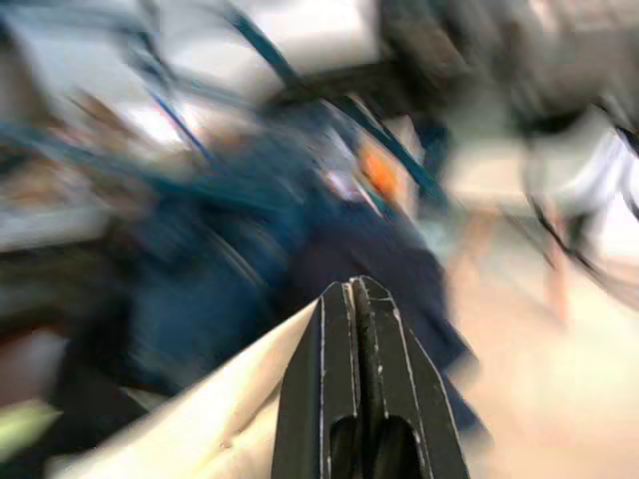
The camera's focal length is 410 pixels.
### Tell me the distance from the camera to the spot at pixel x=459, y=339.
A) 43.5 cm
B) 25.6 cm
A)

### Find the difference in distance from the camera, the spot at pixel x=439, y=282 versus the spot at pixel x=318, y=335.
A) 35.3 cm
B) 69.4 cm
A)

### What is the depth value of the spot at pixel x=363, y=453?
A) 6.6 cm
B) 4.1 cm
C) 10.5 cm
A)

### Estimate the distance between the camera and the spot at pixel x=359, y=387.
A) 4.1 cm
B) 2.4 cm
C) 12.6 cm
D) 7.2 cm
D)

